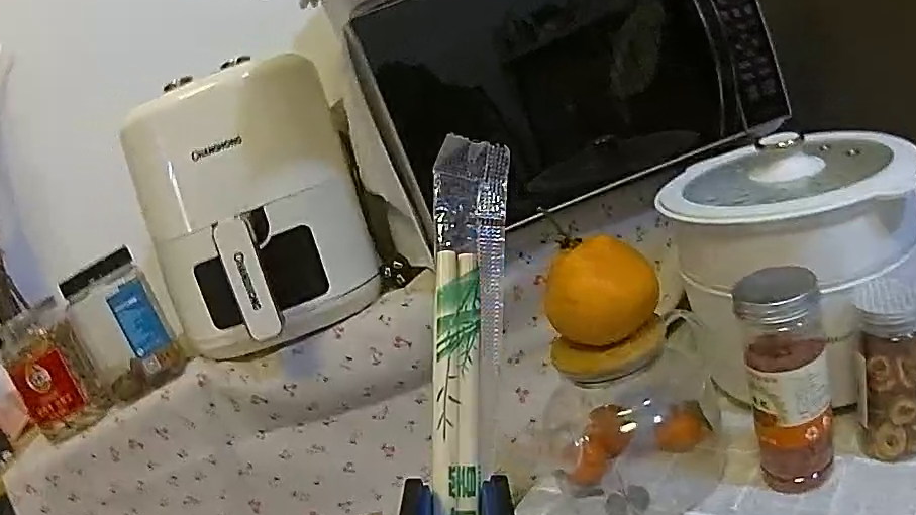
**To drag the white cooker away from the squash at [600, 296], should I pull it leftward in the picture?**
no

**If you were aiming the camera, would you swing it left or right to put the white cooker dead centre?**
right

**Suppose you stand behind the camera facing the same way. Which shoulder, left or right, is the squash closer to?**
right

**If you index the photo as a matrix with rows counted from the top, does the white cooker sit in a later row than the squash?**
no

